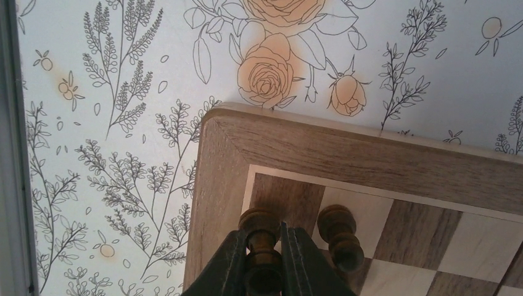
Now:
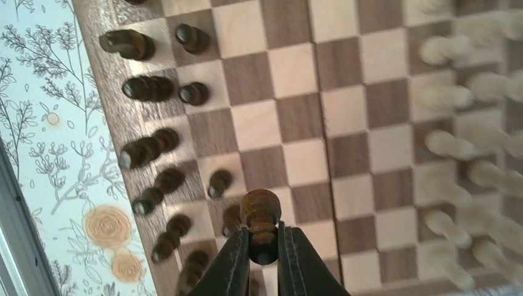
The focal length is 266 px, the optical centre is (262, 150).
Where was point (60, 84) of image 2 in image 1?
[130, 221]
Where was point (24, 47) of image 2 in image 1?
[102, 170]
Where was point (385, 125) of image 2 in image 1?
out of view
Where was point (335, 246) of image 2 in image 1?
out of view
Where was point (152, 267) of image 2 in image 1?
out of view
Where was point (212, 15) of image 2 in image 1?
[369, 266]
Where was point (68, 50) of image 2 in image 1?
[155, 191]
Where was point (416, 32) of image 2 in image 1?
out of view
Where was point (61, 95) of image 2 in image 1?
[127, 233]
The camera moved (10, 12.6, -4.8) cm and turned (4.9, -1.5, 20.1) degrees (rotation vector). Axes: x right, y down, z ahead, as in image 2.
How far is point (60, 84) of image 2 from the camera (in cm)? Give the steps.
Match in image 1: (130, 221)
Lens distortion: small
With the camera's turn undone = (130, 221) rotated by (-4.9, 1.5, -20.1) degrees = (171, 286)
Parallax in y = 286 - 84 = 202 px
Pixels from centre = 286 - 150 = 136 px
Depth = (focal length · move down - pixels from centre · move ahead) / parallax = (266 · 12.6 - 136 · (-4.8)) / 202 = (3351.6 - (-652.8)) / 202 = 4004.4 / 202 = 19.8 cm
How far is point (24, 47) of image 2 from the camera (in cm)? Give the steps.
Match in image 1: (102, 170)
Lens distortion: small
With the camera's turn undone = (102, 170) rotated by (-4.9, 1.5, -20.1) degrees = (129, 245)
Parallax in y = 245 - 47 = 198 px
Pixels from centre = 245 - 150 = 95 px
Depth = (focal length · move down - pixels from centre · move ahead) / parallax = (266 · 12.6 - 95 · (-4.8)) / 198 = (3351.6 - (-456)) / 198 = 3807.6 / 198 = 19.2 cm
